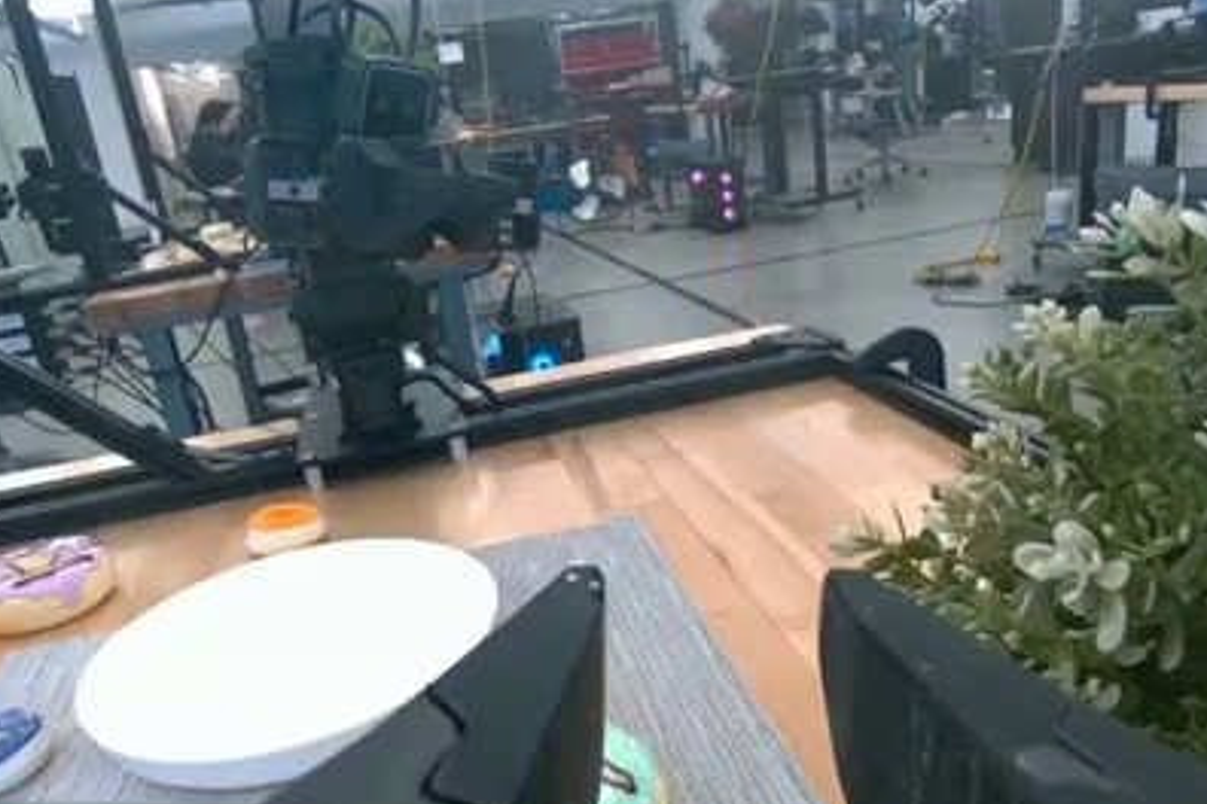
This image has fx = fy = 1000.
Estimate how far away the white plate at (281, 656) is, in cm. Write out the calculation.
Physical size ≈ 19.8 cm
Edge pixels: (103, 752), (480, 564)
Size in pixels = sqrt((480 - 103)^2 + (752 - 564)^2) = 421 px
Distance = focal length * physical size / size in pixels = 1000 * 19.8 / 421 = 47.0 cm
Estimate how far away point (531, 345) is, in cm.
309.9
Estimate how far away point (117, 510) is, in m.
0.72
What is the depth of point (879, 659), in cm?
8.5
